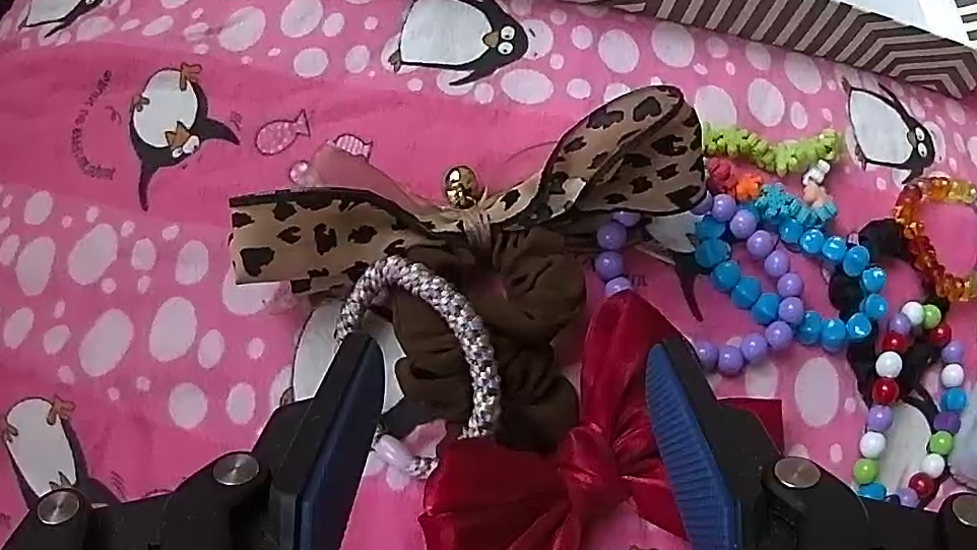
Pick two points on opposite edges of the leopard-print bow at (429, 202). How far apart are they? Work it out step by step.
True span ≈ 13.2 cm
Opposite edges: (231, 248), (701, 141)
Span in pixels = √((701 - 231)² + (248 - 141)²) = 482 px
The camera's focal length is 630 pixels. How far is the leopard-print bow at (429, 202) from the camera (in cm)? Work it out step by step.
Depth = focal length · true span / span in pixels = 630 · 13.2 / 482 = 17.3 cm
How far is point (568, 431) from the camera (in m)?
0.161
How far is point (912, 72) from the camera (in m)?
0.249
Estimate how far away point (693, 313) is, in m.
0.196
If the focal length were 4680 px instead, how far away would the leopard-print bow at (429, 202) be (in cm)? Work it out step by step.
Depth = focal length · true span / span in pixels = 4680 · 13.2 / 482 = 128.2 cm
